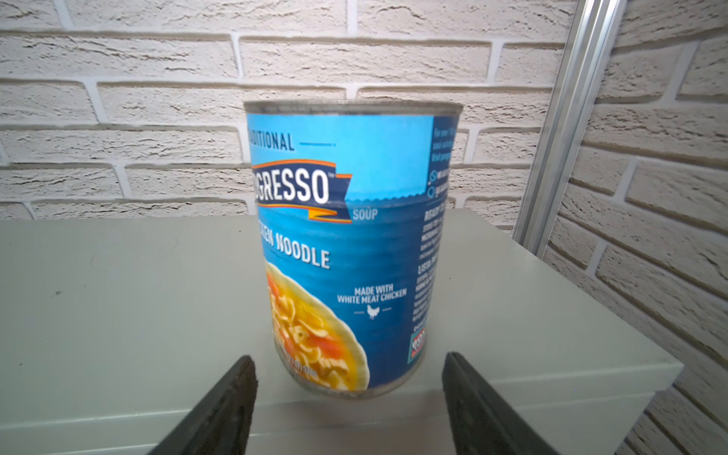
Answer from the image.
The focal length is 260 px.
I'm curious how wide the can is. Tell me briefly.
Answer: Somewhere near 67 millimetres.
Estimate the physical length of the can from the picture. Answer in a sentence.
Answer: It's about 108 millimetres long.
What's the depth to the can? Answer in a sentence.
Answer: The can sits about 75 millimetres away.
